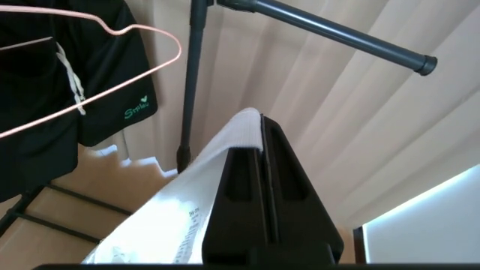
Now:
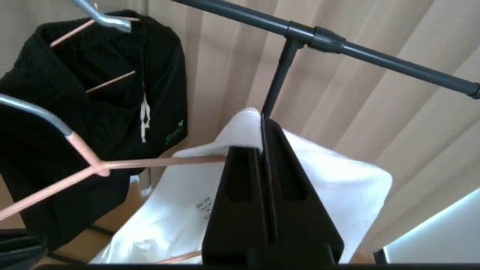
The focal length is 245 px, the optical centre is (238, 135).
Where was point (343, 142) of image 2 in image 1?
[319, 119]
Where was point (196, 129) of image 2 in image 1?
[165, 100]
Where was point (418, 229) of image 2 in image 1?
[398, 210]
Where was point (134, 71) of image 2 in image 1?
[50, 37]
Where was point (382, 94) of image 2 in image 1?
[358, 67]
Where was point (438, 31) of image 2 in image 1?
out of view
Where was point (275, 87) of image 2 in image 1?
[193, 55]
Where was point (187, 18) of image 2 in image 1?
out of view
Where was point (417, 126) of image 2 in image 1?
[397, 104]
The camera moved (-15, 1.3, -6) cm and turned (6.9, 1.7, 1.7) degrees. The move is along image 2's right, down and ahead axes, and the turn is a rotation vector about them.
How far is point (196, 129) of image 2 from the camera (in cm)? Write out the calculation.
Match in image 1: (165, 100)
Lens distortion: small
Without the rotation = (165, 100) rotated by (-6.9, -1.7, -1.7) degrees = (157, 132)
Shift in x = 157 - 196 = -39 px
Pixels from centre = 157 - 238 = -81 px
Depth = (focal length * move right - pixels from centre * move ahead) / shift = (245 * (-15) - (-81) * (-6)) / (-39) = (-3675 - 486) / (-39) = -4161 / (-39) = 106.7 cm
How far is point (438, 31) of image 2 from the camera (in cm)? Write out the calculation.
Match in image 1: out of view, so can't triangulate
Depth by eye ≈ 62.6 cm
